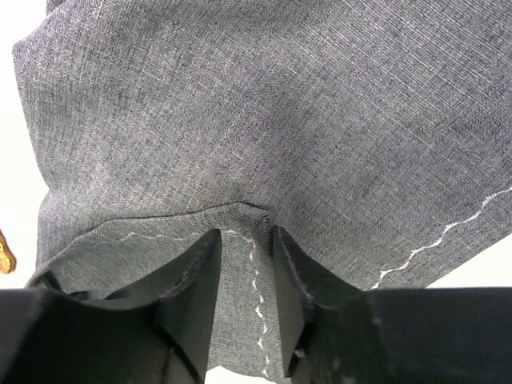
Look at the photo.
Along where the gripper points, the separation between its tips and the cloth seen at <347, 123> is 5 cm.
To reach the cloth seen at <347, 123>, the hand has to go right.
